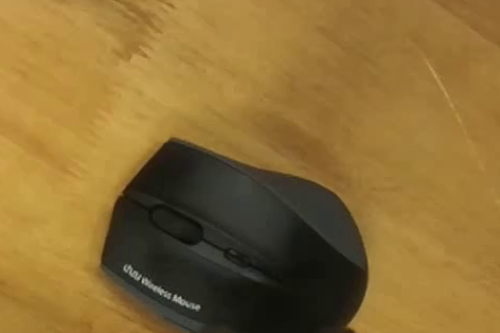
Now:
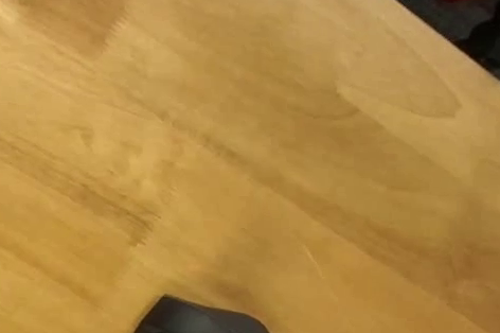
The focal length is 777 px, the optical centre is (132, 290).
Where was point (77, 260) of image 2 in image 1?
[25, 86]
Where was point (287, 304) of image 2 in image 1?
[394, 164]
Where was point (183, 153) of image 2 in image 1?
out of view
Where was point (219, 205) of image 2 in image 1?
out of view
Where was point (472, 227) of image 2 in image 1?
out of view
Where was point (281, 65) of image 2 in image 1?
out of view
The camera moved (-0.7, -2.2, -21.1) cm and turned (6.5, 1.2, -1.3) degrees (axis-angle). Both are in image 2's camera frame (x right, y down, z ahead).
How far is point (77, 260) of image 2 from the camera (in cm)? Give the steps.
In image 1: (25, 86)
Lens distortion: small
Without the rotation = (25, 86) rotated by (-6.5, -1.2, 1.3) degrees = (15, 175)
Shift in y = 175 - 260 = -85 px
Pixels from centre = 175 - 290 = -115 px
Depth = (focal length * move down - pixels from centre * move ahead) / shift = (777 * (-2.2) - (-115) * (-21.1)) / (-85) = (-1709.4 - 2426.5) / (-85) = -4135.9 / (-85) = 48.7 cm
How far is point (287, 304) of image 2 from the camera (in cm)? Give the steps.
In image 1: (394, 164)
Lens distortion: small
Without the rotation = (394, 164) rotated by (-6.5, -1.2, 1.3) degrees = (375, 259)
Shift in x = 375 - 287 = 88 px
Pixels from centre = 375 - 132 = 243 px
Depth = (focal length * move right - pixels from centre * move ahead) / shift = (777 * (-0.7) - 243 * (-21.1)) / 88 = (-543.9 - (-5127.3)) / 88 = 4583.4 / 88 = 52.1 cm
